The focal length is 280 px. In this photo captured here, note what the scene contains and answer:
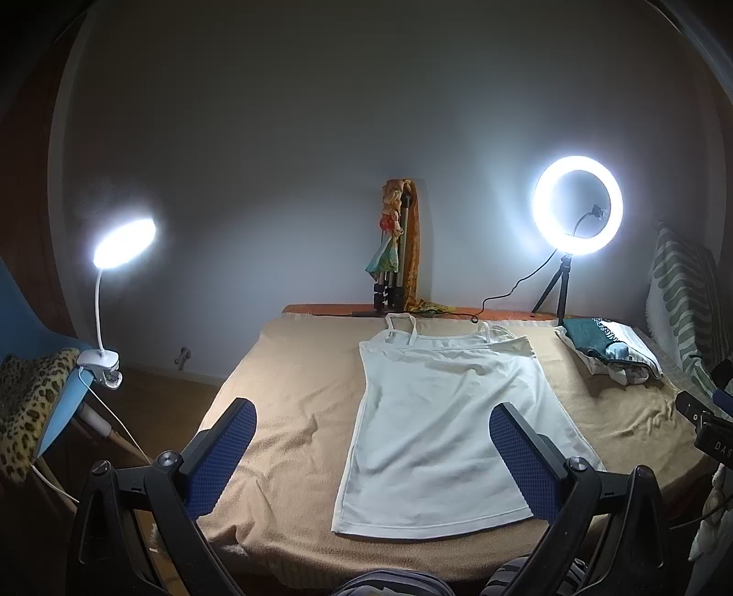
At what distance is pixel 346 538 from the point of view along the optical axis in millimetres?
227

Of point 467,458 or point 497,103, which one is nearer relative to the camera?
point 467,458

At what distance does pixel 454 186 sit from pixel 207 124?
70.6cm

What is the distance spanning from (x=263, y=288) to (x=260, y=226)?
0.581 feet

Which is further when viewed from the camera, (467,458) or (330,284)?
(330,284)

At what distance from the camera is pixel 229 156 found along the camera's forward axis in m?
0.598

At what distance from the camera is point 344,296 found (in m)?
0.760

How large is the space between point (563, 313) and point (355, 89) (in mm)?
791

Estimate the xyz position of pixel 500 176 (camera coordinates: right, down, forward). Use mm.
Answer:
(328, -356, 590)

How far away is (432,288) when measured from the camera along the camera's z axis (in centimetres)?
74.3

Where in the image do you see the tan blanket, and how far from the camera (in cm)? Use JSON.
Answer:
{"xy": [293, 404], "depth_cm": 40.9}

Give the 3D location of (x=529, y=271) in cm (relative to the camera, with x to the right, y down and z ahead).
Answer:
(45.1, -12.9, 69.5)

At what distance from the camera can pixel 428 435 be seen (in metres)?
0.354

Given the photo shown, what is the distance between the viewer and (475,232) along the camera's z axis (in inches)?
26.16

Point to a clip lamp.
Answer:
[124, 243]

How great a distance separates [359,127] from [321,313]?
48.1 cm

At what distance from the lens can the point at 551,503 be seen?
56 mm

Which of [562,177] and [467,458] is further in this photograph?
[562,177]

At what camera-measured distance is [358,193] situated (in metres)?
0.638
